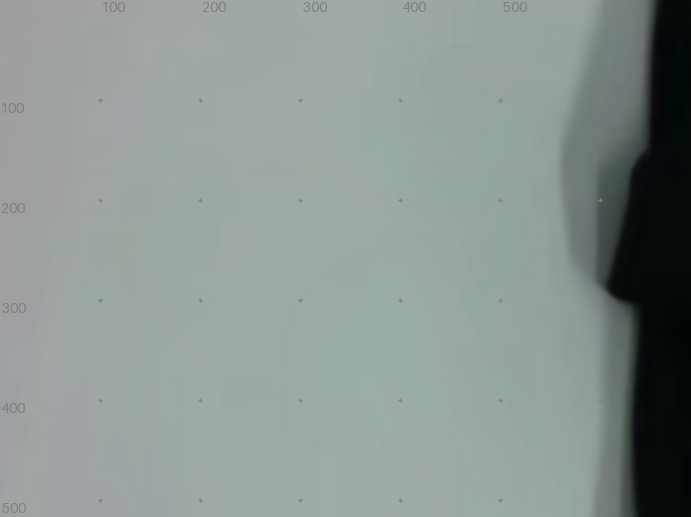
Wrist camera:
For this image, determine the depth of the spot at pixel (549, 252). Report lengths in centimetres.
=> About 25.9 cm.
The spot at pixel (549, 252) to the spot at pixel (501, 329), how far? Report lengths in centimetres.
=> About 2.1 cm.
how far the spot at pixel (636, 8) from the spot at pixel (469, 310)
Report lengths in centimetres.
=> About 8.6 cm.
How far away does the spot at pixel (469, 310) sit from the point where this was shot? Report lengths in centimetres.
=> About 24.4 cm.
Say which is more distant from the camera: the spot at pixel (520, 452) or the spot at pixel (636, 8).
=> The spot at pixel (636, 8).
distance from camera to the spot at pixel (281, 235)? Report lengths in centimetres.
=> About 23.1 cm.
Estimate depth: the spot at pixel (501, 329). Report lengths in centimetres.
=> About 24.6 cm.
